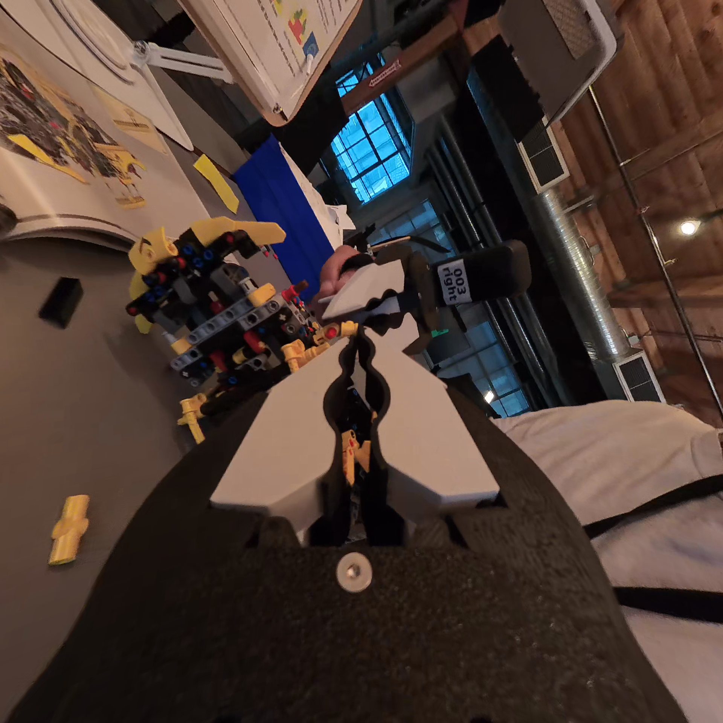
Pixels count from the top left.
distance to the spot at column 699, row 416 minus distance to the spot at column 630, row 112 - 0.59 m
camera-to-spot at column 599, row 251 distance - 3.66 m
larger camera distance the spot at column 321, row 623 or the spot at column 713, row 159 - the spot at column 713, row 159
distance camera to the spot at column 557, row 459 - 0.33 m
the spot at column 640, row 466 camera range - 0.29 m
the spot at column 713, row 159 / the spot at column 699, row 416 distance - 2.59 m
